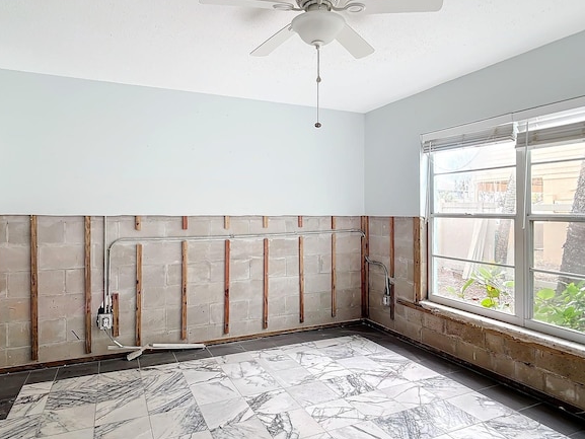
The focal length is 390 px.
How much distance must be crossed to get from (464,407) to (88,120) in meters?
4.16

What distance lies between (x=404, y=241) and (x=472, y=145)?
1338mm

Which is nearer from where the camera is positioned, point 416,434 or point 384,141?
point 416,434

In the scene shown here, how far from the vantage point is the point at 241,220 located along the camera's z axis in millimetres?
4458

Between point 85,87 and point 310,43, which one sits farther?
point 85,87

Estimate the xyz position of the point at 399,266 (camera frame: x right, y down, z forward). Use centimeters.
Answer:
(127, 55, 460)

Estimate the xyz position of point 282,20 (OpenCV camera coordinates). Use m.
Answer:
(-0.07, -1.35, 2.61)

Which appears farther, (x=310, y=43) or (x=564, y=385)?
(x=564, y=385)

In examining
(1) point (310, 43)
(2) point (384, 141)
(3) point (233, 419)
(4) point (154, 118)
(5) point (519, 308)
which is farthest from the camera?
(2) point (384, 141)

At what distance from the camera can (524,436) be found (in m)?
2.57

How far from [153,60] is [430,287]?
3588 millimetres

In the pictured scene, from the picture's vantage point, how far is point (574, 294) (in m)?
2.98

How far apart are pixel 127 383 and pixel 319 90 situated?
3406 mm

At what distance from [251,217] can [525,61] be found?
3.01m

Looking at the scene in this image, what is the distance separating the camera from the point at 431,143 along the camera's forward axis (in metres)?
4.17

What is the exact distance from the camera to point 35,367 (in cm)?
358

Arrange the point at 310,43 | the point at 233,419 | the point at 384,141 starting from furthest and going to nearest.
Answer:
the point at 384,141 → the point at 233,419 → the point at 310,43

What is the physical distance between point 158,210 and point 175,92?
1271 millimetres

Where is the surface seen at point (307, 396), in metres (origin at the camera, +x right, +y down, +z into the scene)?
(0.12, 1.42, 3.11)

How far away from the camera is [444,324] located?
13.0 ft

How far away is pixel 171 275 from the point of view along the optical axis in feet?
13.5

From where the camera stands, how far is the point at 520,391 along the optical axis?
3.22m

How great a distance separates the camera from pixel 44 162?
11.8 ft
